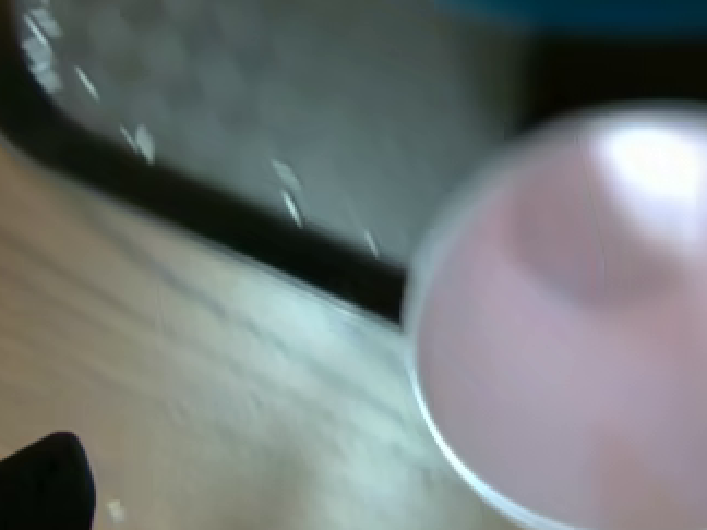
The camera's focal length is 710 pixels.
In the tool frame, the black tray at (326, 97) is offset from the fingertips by 0.03 meters to the left, 0.02 meters up and 0.12 meters forward.
